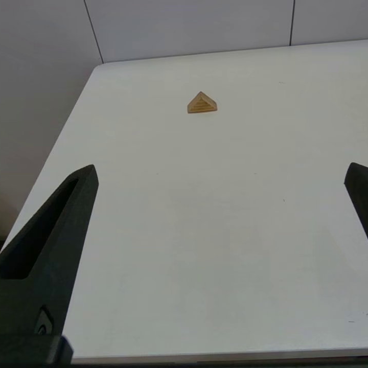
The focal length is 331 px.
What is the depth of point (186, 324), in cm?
29.0
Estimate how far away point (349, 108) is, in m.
0.504
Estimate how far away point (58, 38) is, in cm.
67.1
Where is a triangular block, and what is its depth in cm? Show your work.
Position in the image: (202, 104)
Edge pixels: (188, 103), (214, 101)
Span in pixels = sqrt((214 - 188)^2 + (103 - 101)^2) = 26 px
True span: about 4.2 cm
Distance from the camera = focal length * true span / span in pixels = 331 * 4.2 / 26 = 53.5 cm
